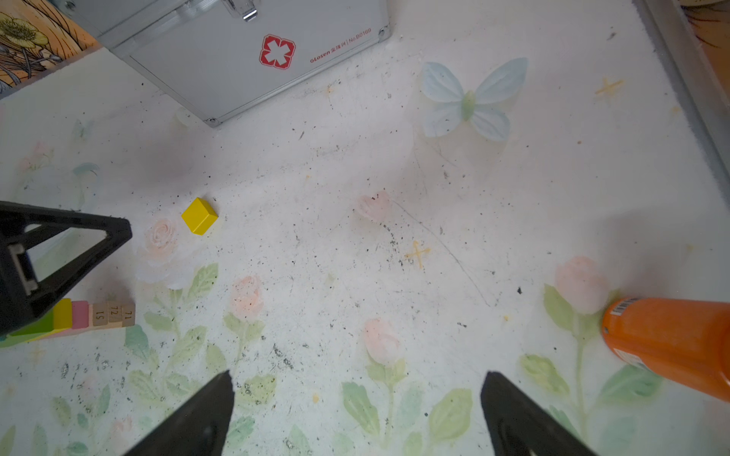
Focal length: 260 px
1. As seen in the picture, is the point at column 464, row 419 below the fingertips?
Yes.
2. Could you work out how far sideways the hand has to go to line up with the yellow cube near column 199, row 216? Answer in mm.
Left by 188 mm.
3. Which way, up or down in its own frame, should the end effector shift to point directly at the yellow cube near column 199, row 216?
Down.
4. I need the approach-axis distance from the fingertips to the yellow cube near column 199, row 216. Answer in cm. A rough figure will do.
23 cm.
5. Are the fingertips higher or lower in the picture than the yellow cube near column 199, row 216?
Lower.
